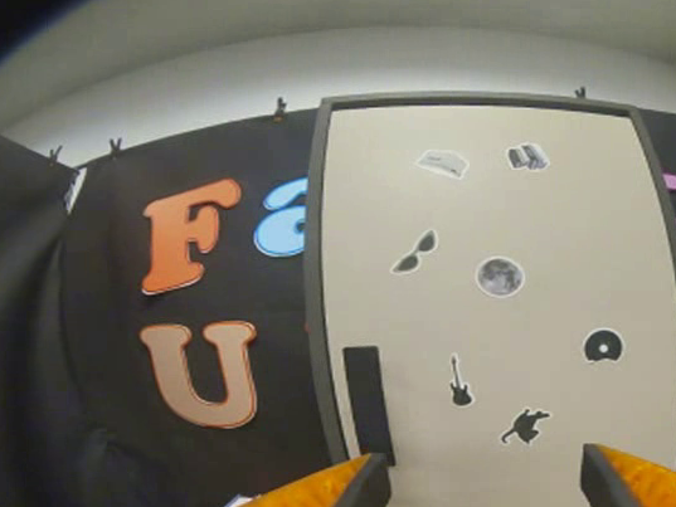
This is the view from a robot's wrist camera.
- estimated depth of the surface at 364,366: 31 cm
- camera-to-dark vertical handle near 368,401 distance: 30 cm
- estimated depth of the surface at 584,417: 26 cm
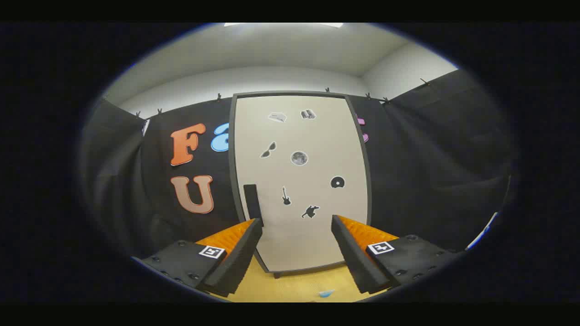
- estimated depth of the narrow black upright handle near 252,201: 31 cm
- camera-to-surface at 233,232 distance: 11 cm
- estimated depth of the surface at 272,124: 34 cm
